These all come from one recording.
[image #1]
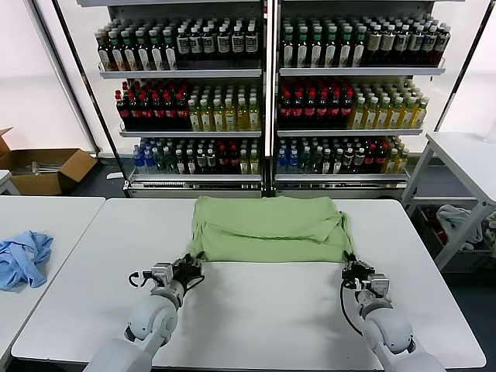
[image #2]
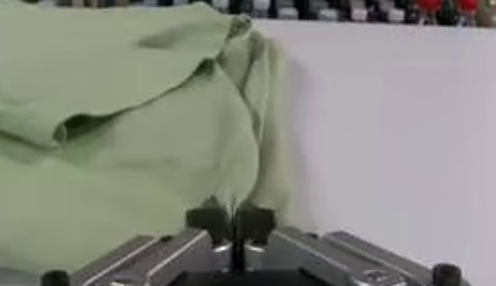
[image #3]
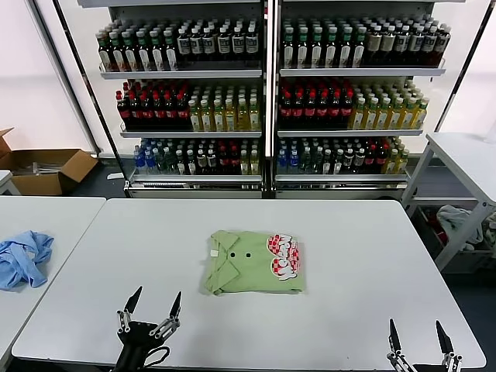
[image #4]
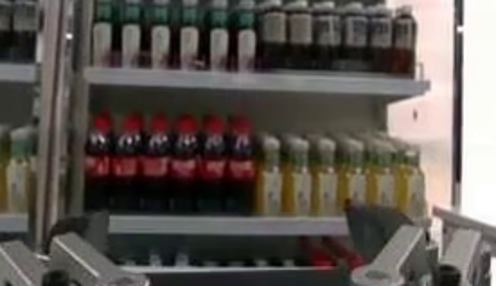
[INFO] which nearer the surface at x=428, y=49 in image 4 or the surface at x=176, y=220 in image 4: the surface at x=176, y=220 in image 4
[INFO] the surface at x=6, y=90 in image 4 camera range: 168 cm
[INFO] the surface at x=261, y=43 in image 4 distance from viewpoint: 152 cm
